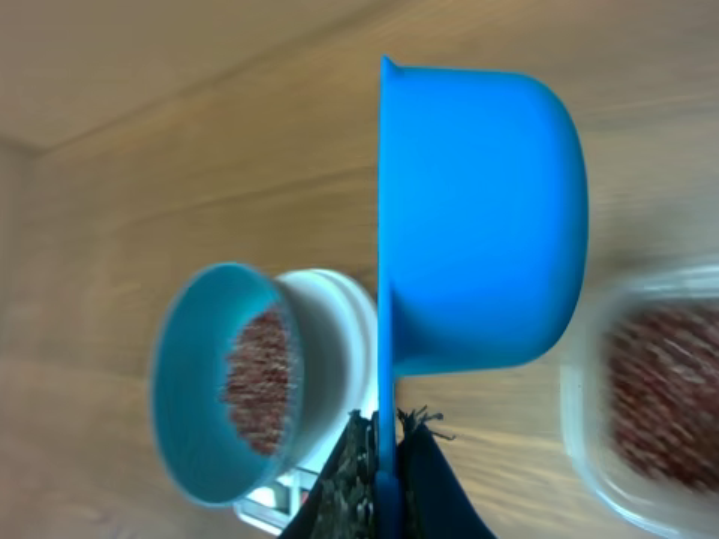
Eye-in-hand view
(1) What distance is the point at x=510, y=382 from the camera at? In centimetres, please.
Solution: It's 32.1 centimetres away.
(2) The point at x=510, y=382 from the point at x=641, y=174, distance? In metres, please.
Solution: Roughly 0.159 metres.
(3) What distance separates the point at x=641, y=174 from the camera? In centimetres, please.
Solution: Its depth is about 29.0 centimetres.
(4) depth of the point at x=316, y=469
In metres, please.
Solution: About 0.386 metres.
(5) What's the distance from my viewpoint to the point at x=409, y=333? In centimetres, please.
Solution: The depth is 9.2 centimetres.
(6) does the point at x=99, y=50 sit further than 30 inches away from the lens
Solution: no
